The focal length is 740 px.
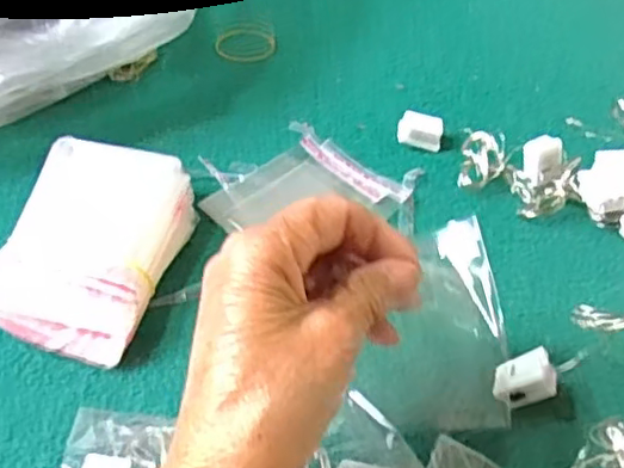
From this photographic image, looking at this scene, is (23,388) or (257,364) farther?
(23,388)

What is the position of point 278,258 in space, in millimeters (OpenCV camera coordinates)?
(-11, 8, 251)

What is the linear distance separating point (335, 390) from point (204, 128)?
0.283m

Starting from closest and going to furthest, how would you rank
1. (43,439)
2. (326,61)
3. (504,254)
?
1. (43,439)
2. (504,254)
3. (326,61)

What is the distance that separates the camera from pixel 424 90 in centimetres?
52.0

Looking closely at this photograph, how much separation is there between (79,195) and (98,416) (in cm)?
12.1

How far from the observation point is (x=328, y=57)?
1.772ft

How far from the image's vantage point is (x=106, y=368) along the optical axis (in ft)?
1.167

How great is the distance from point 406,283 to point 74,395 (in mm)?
171

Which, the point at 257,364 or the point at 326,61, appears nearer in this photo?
the point at 257,364

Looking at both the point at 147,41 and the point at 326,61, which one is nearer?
the point at 147,41

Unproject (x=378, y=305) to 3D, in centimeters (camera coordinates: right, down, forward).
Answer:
(2.5, 2.6, 27.6)

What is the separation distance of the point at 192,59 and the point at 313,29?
9.5 centimetres

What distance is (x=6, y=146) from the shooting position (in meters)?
0.468

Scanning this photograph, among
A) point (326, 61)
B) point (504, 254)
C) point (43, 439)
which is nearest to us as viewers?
point (43, 439)

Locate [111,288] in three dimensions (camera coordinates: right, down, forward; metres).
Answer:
(-0.099, 0.027, 0.363)

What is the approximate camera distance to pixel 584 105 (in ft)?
1.666

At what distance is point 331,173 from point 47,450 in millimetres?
226

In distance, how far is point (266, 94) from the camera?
51.3 centimetres

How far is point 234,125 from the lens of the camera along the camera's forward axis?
490 millimetres

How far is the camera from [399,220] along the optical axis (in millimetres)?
435

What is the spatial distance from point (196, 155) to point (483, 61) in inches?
8.96

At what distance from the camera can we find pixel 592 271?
411 millimetres
